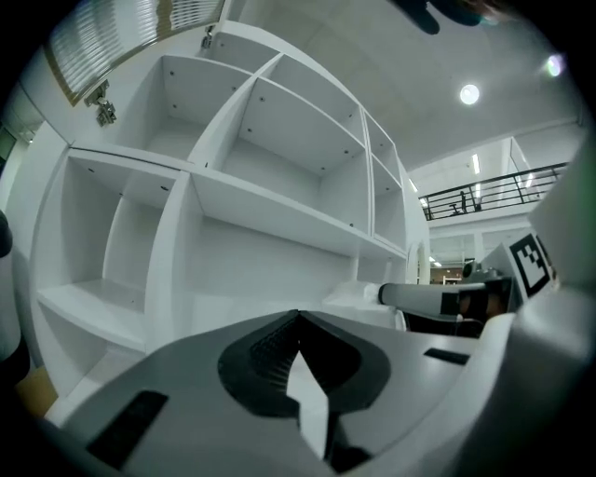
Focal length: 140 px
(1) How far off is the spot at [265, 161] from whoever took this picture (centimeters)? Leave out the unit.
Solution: 48.8
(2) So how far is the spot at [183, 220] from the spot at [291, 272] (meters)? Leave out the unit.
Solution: 0.386
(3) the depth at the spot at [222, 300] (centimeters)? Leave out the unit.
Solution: 38.0
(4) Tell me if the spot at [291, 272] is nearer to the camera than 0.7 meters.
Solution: yes
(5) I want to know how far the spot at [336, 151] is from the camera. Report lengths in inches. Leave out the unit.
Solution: 17.8
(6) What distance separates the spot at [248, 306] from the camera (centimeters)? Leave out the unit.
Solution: 41.9
